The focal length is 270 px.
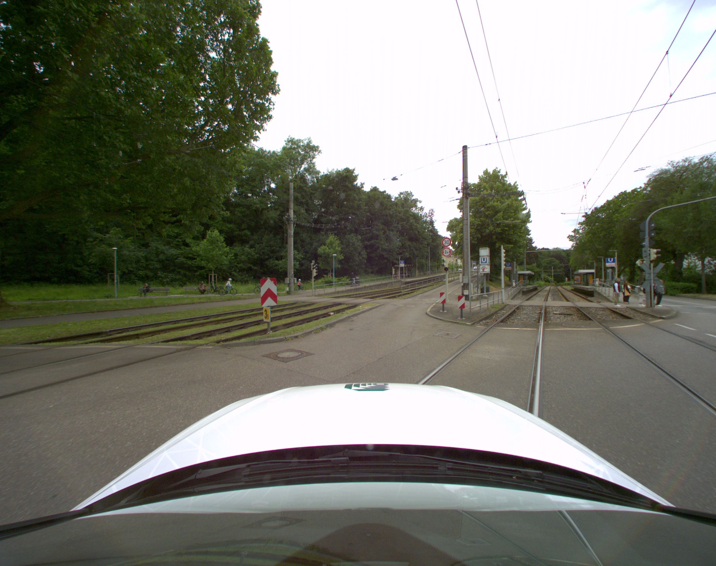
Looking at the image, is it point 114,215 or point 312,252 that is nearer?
point 114,215

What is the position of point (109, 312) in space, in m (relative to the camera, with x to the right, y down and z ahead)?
(-12.79, 1.55, 13.53)

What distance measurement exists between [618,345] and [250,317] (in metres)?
13.1

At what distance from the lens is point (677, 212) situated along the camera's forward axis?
29198 millimetres

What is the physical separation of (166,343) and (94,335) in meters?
4.02

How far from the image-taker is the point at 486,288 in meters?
25.6

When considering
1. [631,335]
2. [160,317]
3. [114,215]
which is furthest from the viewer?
[114,215]

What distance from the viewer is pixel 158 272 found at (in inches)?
1291

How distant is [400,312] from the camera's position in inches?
508

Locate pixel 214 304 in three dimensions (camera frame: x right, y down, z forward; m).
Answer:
(-9.86, 1.49, 17.77)

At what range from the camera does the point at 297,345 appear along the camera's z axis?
6.43 metres

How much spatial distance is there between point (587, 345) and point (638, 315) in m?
10.2

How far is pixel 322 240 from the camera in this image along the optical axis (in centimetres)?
3921

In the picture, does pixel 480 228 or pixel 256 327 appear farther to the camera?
pixel 480 228

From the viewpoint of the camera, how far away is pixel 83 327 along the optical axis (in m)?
9.40

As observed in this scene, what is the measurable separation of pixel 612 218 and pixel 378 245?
41.9 m

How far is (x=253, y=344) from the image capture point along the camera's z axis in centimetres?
654

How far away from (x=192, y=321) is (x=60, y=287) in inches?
886

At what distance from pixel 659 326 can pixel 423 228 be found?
193 feet

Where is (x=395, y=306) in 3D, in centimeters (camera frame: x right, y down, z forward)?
(186, 140, 1531)

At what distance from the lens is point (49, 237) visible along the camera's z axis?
2661 cm

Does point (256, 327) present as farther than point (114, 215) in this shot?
No

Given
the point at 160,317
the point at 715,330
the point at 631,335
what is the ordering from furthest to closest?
the point at 160,317 → the point at 715,330 → the point at 631,335
